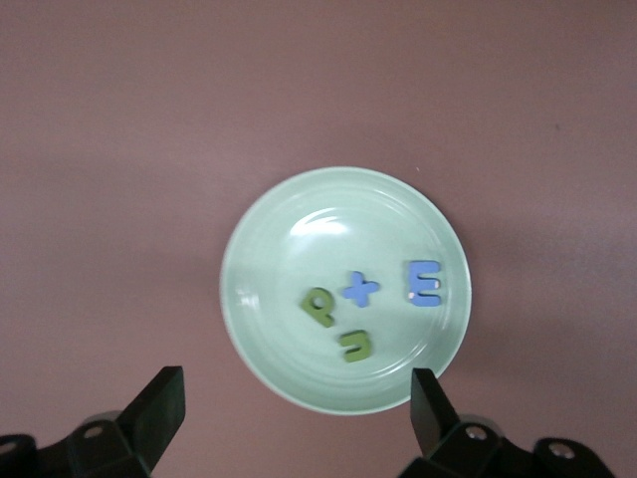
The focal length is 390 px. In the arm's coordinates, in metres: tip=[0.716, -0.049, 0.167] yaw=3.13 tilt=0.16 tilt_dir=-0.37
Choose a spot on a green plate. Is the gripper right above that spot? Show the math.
Green plate: at (345, 284)
Going straight down, the gripper lands at: (340, 309)
Gap right in the picture ≈ 0.005 m
Gap up in the picture ≈ 0.022 m
Picture right, in the arm's axes = (cos(yaw), sin(yaw)) = (cos(3.13), sin(3.13)) = (-1.000, 0.012)
Picture up, in the arm's axes = (-sin(yaw), cos(yaw)) = (-0.012, -1.000)
Move = gap right × picture right + gap up × picture up = 0.005 × (-1.000, 0.012) + 0.022 × (-0.012, -1.000) = (-0.005, -0.022) m
New position = tip + move = (0.716, -0.049) + (-0.005, -0.022) = (0.711, -0.071) m
Distance to move = √((-0.005)² + (-0.022)²) = 0.023 m
Lined up (within 0.02 m)? 0.023 ≥ 0.02, so no
